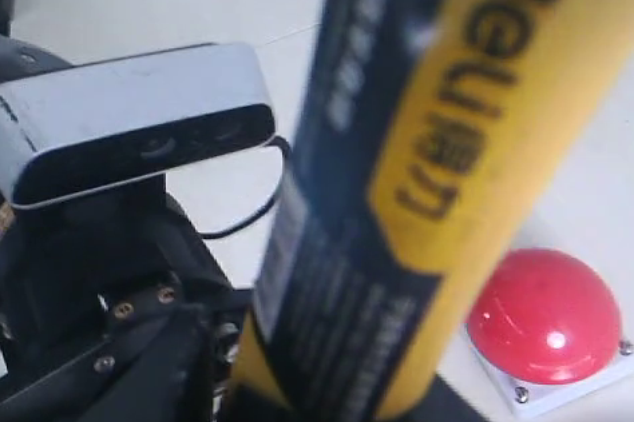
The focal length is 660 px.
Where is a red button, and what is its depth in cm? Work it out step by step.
Location: (545, 318)
Edges: (518, 379), (580, 262)
Size in pixels = sqrt((580 - 518)^2 + (379 - 262)^2) = 132 px
True size ≈ 8.1 cm
Distance = focal length * true size / size in pixels = 660 * 8.1 / 132 = 40.5 cm
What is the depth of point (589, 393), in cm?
41.8
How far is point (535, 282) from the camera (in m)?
0.40
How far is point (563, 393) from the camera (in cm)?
40.7
